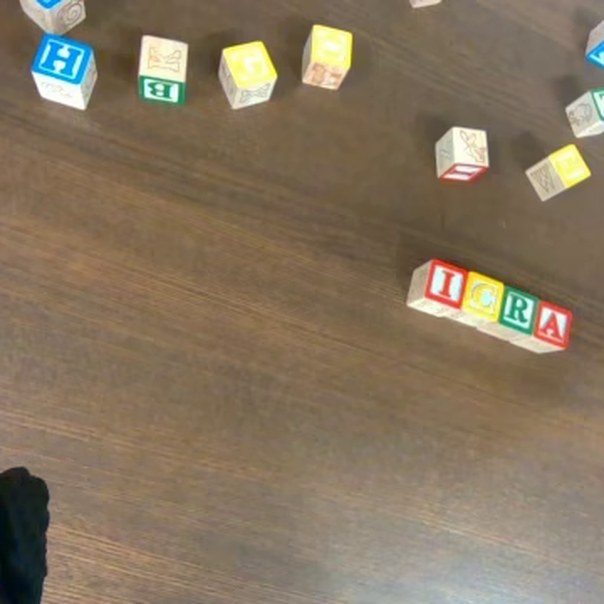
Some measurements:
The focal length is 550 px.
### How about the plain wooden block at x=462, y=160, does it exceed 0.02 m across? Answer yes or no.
Yes.

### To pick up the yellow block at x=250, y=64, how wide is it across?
Maybe 0.029 m.

